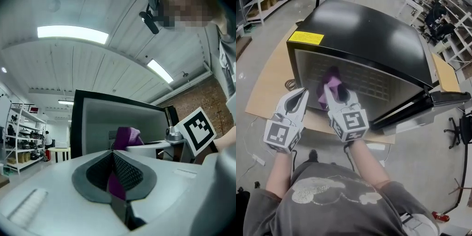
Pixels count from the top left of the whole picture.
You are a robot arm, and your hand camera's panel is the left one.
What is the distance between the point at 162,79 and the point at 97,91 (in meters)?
2.358

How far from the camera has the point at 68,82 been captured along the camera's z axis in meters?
1.789

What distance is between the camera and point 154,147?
0.375 ft

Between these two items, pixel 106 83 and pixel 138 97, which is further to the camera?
pixel 138 97

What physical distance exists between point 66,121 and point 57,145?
209.6cm

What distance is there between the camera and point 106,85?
7.660 ft

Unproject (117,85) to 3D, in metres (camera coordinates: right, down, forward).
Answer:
(-0.014, -1.170, 2.400)

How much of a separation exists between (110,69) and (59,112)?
3.574m

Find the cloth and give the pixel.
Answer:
(126, 136)

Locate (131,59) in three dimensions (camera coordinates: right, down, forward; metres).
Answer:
(0.335, -1.332, 1.308)

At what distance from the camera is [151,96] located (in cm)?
330.4

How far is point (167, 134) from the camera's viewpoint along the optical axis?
0.150 metres

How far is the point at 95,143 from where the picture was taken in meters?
0.319

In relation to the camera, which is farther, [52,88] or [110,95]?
[52,88]

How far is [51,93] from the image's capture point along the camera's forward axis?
1.859 meters

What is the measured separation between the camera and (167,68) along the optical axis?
162.8cm

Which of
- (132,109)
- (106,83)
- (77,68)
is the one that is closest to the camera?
(132,109)

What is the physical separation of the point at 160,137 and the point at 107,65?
1966 mm
